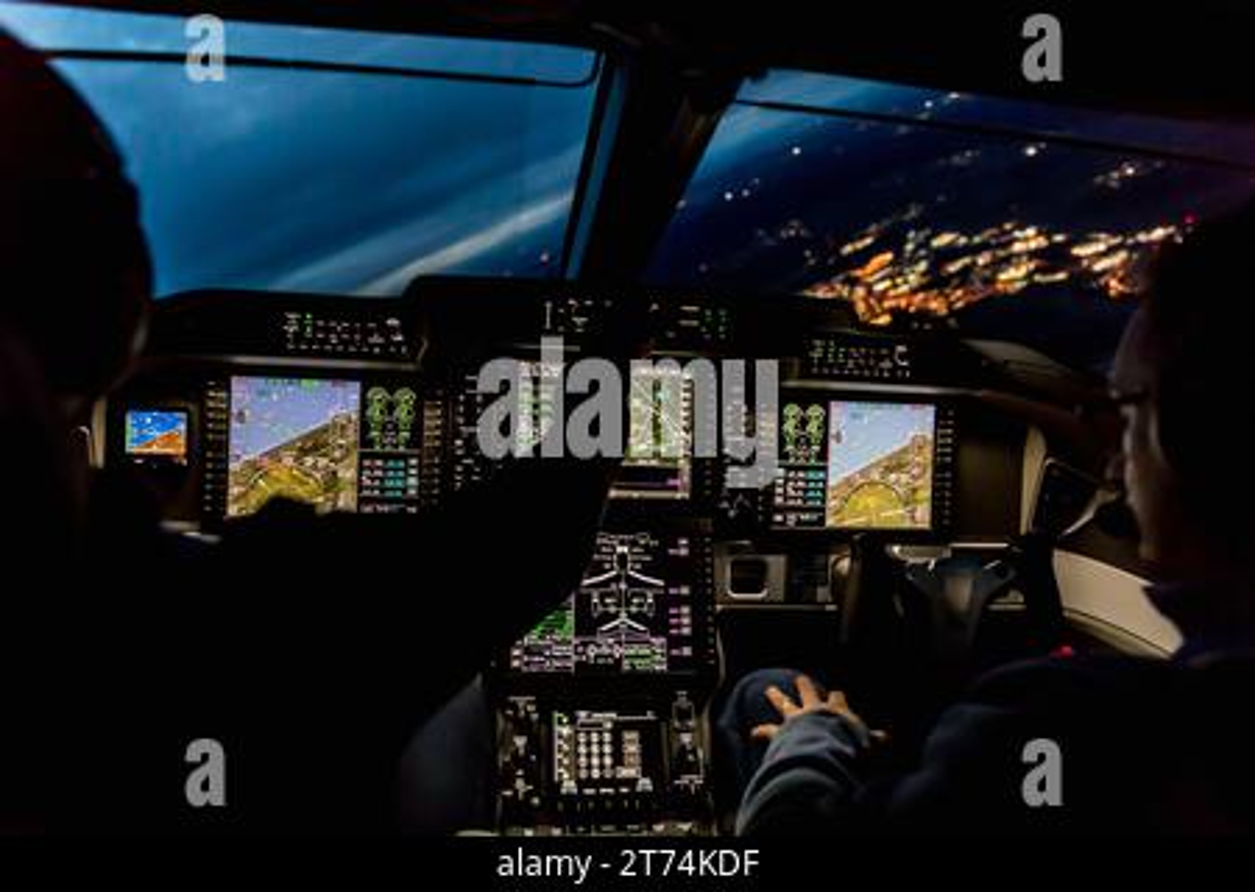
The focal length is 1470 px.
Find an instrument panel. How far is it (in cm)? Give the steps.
Pixel: (665, 497)
Edges: (104, 413), (1016, 531)
Apparent size = √((1016 − 104)² + (531 − 413)²) = 920 px
Physical size ≈ 114.3 cm
Depth = focal length × physical size / apparent size = 1470 × 114.3 / 920 = 182.6 cm
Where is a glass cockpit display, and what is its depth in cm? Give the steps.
Pixel: (623, 614)
Edges: (522, 673), (698, 567)
Apparent size = √((698 − 522)² + (673 − 567)²) = 205 px
Physical size ≈ 25.0 cm
Depth = focal length × physical size / apparent size = 1470 × 25.0 / 205 = 179.3 cm
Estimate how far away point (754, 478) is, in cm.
191.0
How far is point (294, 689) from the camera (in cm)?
101.6
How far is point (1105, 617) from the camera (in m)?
1.939
